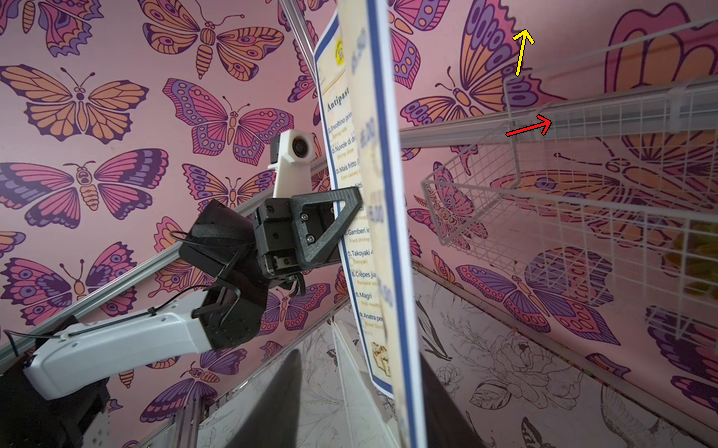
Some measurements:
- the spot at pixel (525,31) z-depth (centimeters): 28.6
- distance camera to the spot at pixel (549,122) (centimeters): 27.2
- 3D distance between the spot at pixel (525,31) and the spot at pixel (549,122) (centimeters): 10.4
